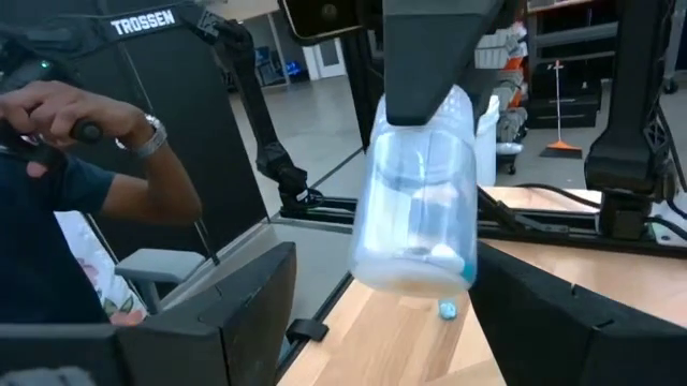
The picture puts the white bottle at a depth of 8.7 cm.
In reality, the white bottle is 3.1 cm wide.
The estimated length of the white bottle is 4.7 cm.
